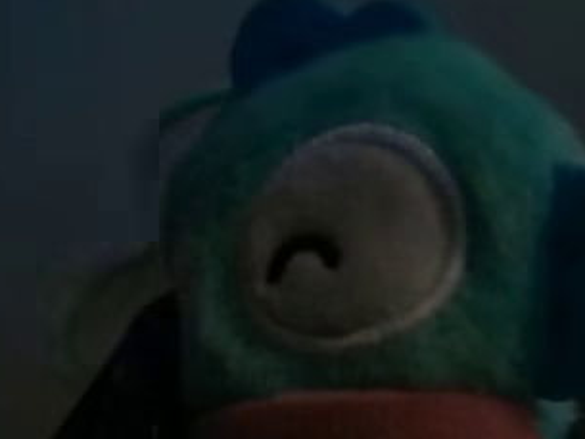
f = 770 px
I'd like the distance from the camera to the teal plush keychain near 388,328. [inches] Round it. Use a full sentence.
The range from the camera to the teal plush keychain near 388,328 is 3 inches.
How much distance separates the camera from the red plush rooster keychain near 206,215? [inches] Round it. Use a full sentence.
No red plush rooster keychain in view, so I can't say.
Depth of the point at 422,315 from the viewer? [inches] Round it. Use a full sentence.
From where the picture was taken, the point at 422,315 is about 3 inches away.
